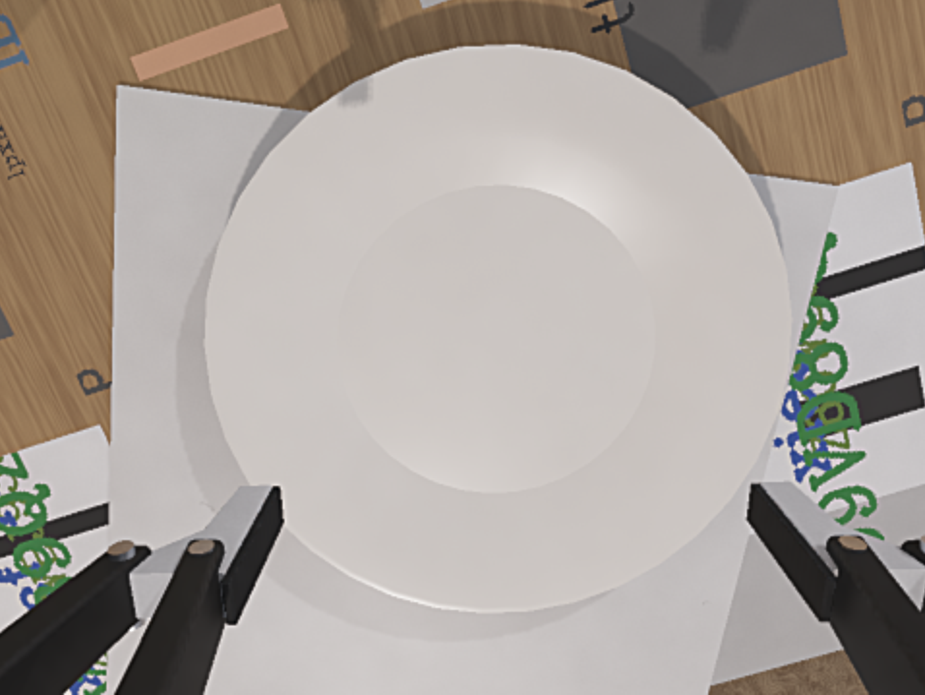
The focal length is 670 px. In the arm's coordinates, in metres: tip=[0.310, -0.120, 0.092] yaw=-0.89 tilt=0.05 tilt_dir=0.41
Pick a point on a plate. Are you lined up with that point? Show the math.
Plate: at (498, 328)
Spot straight below the gripper: (488, 351)
Offset right in the image ≈ 0.003 m
Offset up in the image ≈ 0.010 m
Image right, in the arm's axes = (cos(yaw), sin(yaw)) = (cos(-0.89), sin(-0.89)) = (0.629, -0.777)
Image up, in the arm's axes = (-sin(yaw), cos(yaw)) = (0.777, 0.629)
Move = offset right * image right + offset up * image up = 0.003 * (0.629, -0.777) + 0.010 * (0.777, 0.629) = (0.010, 0.004) m
Target = tip + move = (0.310, -0.120) + (0.010, 0.004) = (0.320, -0.116) m
Distance to move = sqrt(0.010^2 + 0.004^2) = 0.011 m
Lined up (within 0.02 m)? 0.011 < 0.02, so yes
